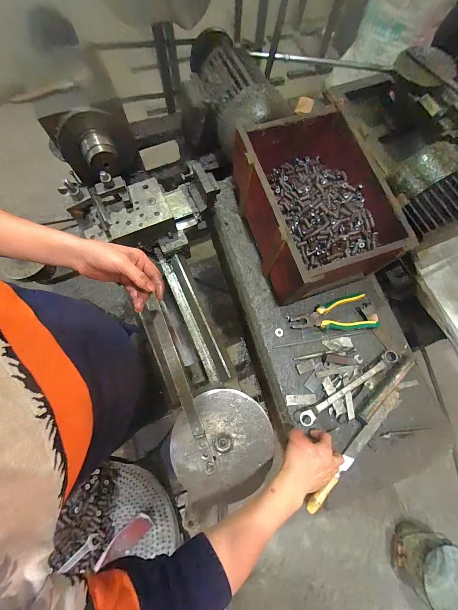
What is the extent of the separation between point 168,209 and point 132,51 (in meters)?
0.467

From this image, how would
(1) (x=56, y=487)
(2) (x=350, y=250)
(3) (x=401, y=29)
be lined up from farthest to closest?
(3) (x=401, y=29)
(2) (x=350, y=250)
(1) (x=56, y=487)

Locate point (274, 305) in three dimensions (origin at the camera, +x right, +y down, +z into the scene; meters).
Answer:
(0.104, 0.002, 0.560)

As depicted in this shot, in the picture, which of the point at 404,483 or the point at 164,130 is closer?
the point at 164,130

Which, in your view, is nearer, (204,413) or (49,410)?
(49,410)

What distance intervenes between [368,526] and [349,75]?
1.987 meters

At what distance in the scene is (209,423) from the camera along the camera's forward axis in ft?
1.490

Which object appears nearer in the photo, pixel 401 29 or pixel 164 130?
pixel 164 130

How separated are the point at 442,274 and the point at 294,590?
1492 mm

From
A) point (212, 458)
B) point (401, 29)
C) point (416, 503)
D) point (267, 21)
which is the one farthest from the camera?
point (267, 21)

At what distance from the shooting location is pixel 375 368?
505mm

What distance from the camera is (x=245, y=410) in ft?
1.508

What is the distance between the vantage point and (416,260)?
49.3cm

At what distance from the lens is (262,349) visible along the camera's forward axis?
1.757 ft

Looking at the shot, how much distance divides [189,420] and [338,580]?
132.8 centimetres

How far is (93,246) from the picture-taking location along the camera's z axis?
0.331 metres

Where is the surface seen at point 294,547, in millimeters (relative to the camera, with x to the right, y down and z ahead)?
(301, 1119, 1119)

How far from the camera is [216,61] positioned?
56.9cm

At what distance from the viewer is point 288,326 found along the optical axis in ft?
1.796

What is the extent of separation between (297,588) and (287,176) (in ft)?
5.498

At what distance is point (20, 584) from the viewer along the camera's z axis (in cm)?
16.5

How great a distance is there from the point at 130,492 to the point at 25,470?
505mm

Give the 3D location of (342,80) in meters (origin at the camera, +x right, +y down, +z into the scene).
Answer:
(0.477, -0.942, 1.019)
